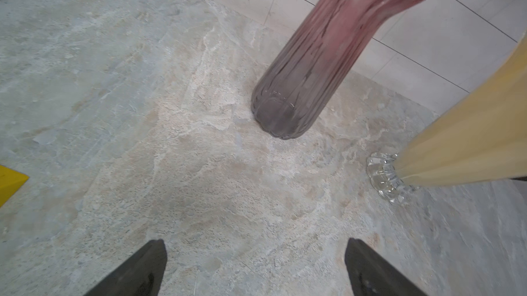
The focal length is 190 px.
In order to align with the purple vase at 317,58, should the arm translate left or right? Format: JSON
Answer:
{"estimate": "right"}
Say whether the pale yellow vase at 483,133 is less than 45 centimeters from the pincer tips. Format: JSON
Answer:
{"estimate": true}
